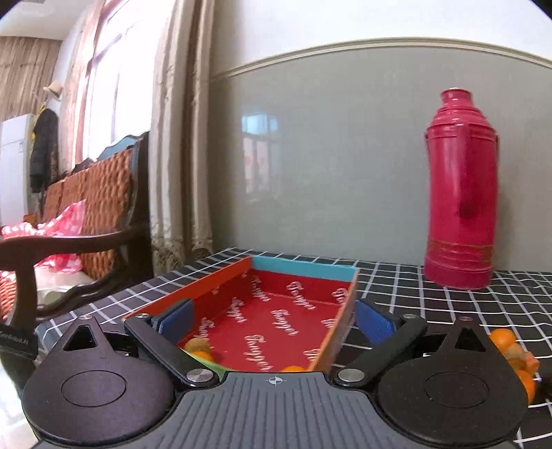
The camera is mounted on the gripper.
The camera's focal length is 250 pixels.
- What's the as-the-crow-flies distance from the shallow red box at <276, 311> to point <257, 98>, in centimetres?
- 56.9 centimetres or so.
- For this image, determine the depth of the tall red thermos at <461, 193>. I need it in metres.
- Roughly 0.312 metres.
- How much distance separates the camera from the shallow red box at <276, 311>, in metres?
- Estimated at 0.326 metres.
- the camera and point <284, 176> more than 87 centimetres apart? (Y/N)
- N
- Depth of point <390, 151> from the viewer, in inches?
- Its depth is about 19.8 inches.
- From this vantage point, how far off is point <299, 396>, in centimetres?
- The depth is 5.0 centimetres.
